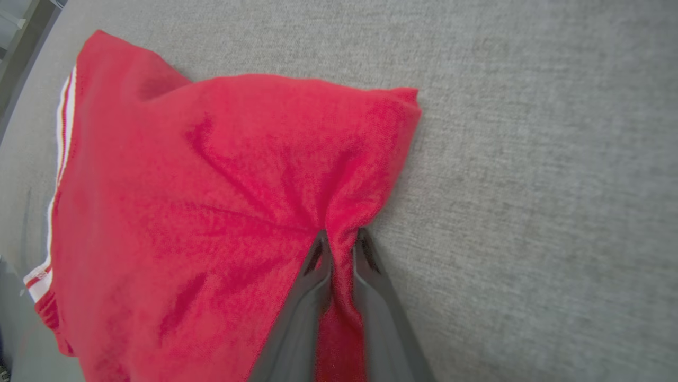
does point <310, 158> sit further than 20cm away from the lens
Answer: no
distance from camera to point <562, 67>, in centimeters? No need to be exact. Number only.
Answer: 8
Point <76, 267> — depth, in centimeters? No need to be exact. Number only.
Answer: 13
